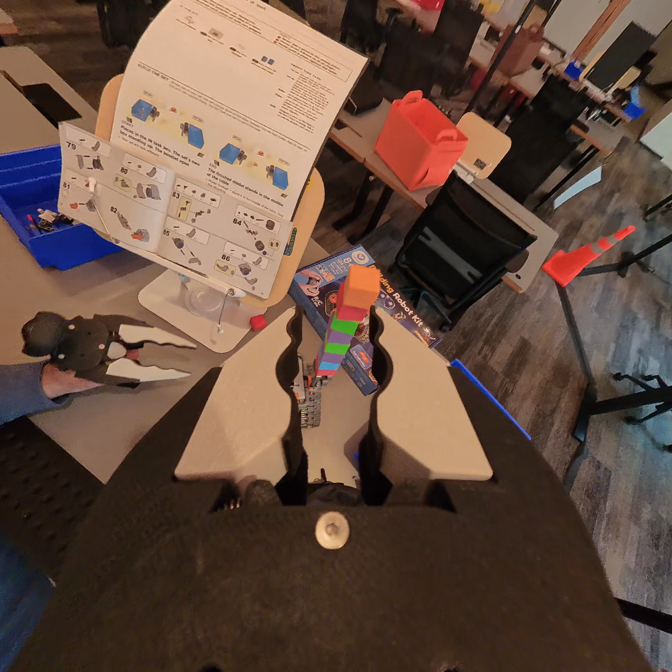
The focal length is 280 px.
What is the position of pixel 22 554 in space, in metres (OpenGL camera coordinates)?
(-0.427, -0.298, -0.384)

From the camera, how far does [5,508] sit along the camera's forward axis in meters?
0.381

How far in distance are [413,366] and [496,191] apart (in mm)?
2383

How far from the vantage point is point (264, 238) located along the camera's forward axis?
0.436 metres

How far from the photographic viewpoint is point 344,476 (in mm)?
539

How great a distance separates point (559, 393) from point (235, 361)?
2.790 meters

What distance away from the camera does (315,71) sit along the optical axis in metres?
0.426

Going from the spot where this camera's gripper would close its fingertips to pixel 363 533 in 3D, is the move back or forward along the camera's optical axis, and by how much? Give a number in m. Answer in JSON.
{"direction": "back", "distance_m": 0.103}

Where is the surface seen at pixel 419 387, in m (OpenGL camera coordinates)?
(0.025, -0.016, -0.085)

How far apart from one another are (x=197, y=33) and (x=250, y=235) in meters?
0.287

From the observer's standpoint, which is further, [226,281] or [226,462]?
[226,281]

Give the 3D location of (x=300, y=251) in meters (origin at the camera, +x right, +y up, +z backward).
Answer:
(-0.056, 0.135, -0.450)

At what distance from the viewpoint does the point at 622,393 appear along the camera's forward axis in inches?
94.01

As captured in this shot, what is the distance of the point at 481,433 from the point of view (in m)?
0.071

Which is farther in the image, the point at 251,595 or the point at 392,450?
the point at 392,450

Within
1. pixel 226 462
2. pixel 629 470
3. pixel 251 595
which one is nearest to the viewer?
pixel 251 595

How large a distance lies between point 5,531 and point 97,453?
0.388ft

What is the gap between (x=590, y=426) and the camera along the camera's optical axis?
84.11 inches

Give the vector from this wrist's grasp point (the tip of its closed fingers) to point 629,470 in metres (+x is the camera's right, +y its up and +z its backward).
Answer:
(2.137, -0.993, -1.901)

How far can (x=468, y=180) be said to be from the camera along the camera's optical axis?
1.888 meters

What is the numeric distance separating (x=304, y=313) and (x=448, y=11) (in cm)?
395.5

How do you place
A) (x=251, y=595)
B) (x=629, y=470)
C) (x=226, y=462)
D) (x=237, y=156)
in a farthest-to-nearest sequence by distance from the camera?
(x=629, y=470) → (x=237, y=156) → (x=226, y=462) → (x=251, y=595)

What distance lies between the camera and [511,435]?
7.1cm

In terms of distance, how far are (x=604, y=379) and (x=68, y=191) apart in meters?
3.396

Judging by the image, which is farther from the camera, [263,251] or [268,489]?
[263,251]

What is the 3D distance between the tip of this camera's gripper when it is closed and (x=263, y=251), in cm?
33.1

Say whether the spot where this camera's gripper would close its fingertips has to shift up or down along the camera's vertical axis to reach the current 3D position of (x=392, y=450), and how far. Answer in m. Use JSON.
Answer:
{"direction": "down", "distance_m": 0.043}
